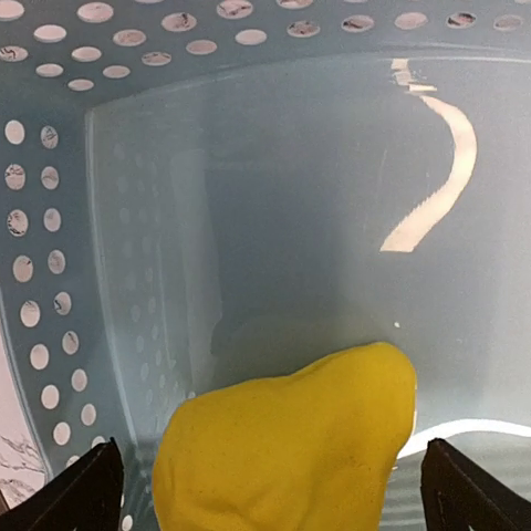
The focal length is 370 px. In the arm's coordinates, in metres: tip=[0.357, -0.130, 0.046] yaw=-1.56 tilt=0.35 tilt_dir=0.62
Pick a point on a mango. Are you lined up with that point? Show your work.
Mango: at (293, 453)
Where the gripper would land: (270, 467)
Offset right in the picture ≈ 0.007 m
Offset up in the picture ≈ 0.012 m
Picture right, in the arm's axes = (cos(yaw), sin(yaw)) = (cos(-1.56), sin(-1.56)) = (0.011, -1.000)
Picture up, in the arm's axes = (-sin(yaw), cos(yaw)) = (1.000, 0.011)
Move = offset right * picture right + offset up * picture up = 0.007 * (0.011, -1.000) + 0.012 * (1.000, 0.011) = (0.012, -0.007) m
Goal = tip + move = (0.357, -0.130) + (0.012, -0.007) = (0.369, -0.137) m
Distance to move = sqrt(0.012^2 + (-0.007)^2) = 0.014 m
Lined up (within 0.02 m)? 0.014 < 0.02, so yes
